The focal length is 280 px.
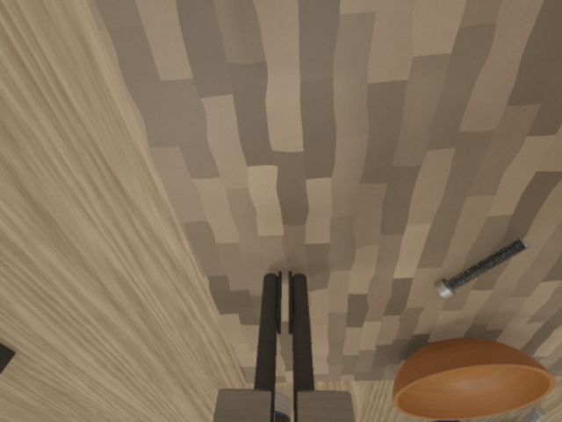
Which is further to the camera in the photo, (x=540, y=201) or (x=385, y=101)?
(x=540, y=201)

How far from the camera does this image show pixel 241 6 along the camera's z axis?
0.078 metres

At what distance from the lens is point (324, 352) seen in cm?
20.5

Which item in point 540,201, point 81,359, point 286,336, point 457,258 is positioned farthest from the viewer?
point 81,359

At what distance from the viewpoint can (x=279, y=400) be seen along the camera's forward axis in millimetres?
250

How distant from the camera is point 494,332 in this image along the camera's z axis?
0.185 meters

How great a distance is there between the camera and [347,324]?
0.181m

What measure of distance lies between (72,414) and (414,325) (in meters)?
0.363

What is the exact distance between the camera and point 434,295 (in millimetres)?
160

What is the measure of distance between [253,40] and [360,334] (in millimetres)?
180

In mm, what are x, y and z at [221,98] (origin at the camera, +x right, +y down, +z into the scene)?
(-20, -38, 94)

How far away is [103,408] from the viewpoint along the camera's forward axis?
11.36 inches

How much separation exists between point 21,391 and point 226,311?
0.823 feet

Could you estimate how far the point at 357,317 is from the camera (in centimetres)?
17.6

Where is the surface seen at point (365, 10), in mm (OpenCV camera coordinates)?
(24, -56, 78)

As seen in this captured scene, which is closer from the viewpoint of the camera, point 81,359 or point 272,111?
point 272,111

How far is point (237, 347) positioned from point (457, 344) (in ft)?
0.467
